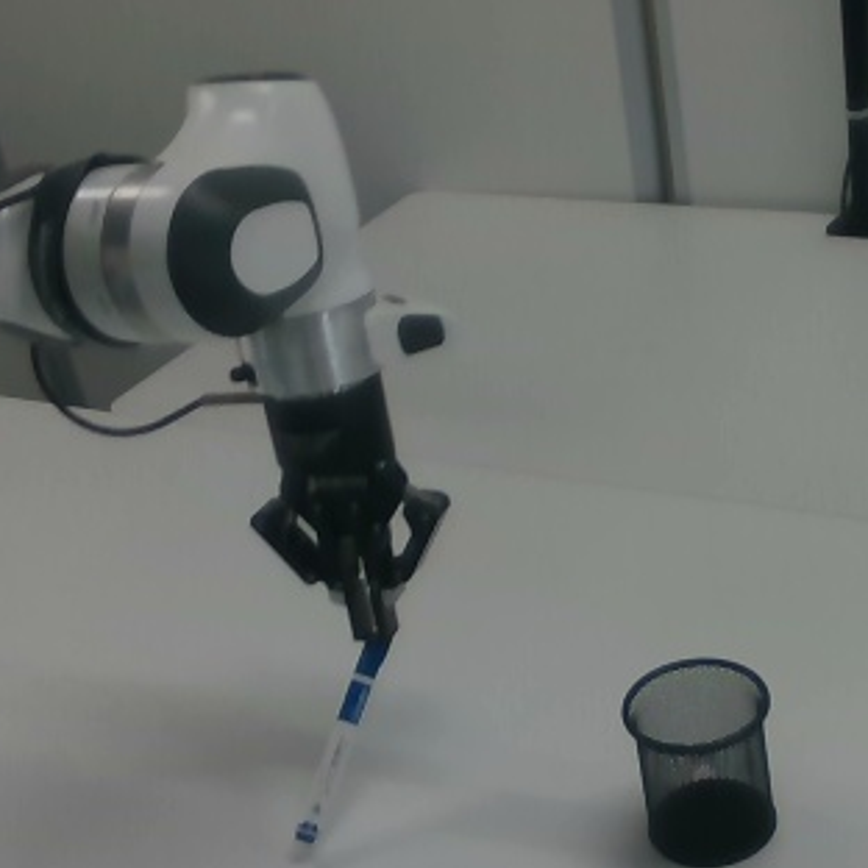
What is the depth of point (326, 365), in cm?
100.0
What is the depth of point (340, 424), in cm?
102.2
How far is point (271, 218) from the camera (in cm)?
91.3
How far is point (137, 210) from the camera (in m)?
0.89
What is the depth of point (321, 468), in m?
1.03
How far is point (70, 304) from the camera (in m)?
0.92
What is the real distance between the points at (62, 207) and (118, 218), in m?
0.04
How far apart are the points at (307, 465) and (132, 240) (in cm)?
19.2
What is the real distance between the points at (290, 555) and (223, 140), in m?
0.28
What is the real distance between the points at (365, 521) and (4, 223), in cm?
27.6
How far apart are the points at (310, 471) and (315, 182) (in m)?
0.18
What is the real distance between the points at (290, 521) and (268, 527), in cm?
1.5
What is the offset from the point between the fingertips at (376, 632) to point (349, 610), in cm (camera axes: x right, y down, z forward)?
-1.6, -1.5, -1.6
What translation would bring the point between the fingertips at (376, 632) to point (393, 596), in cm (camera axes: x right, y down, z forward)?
1.4, -2.4, -2.1
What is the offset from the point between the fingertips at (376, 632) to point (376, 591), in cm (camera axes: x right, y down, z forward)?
0.4, -2.8, -2.5
